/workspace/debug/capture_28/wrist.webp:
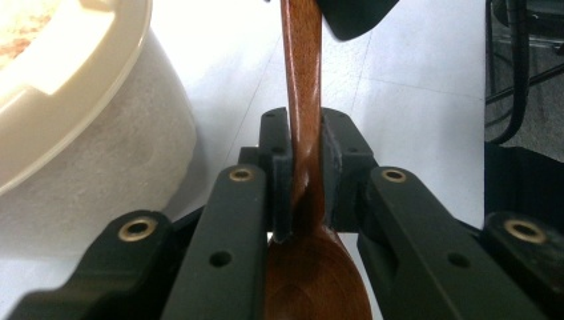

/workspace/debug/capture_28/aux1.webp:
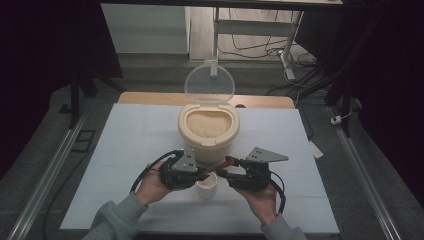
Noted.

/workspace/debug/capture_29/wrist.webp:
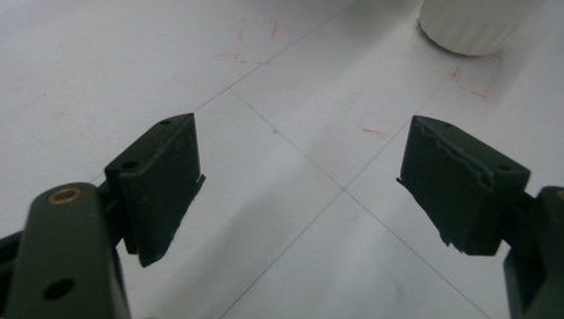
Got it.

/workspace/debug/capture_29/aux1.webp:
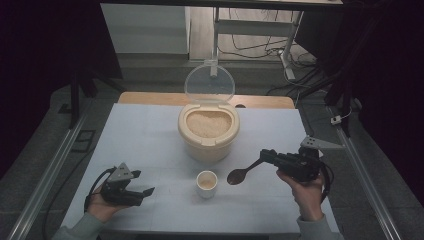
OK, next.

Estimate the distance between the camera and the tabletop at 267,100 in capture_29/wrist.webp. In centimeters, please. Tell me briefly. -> 17.6cm from the camera.
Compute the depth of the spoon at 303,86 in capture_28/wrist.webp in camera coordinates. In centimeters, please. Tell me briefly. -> Looks like 9.5cm.
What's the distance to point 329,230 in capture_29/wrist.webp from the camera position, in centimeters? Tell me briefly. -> 14.0cm.
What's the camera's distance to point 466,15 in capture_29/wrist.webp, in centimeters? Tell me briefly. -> Estimated at 17.5cm.
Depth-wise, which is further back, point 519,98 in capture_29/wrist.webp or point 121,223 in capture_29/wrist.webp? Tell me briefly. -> point 519,98 in capture_29/wrist.webp
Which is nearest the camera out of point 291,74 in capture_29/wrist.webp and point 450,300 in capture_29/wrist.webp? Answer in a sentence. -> Point 450,300 in capture_29/wrist.webp sits closer.
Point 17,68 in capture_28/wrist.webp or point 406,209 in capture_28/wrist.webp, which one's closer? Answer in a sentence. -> It's point 406,209 in capture_28/wrist.webp.
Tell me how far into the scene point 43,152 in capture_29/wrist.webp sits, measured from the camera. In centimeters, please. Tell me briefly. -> Estimated at 15.1cm.
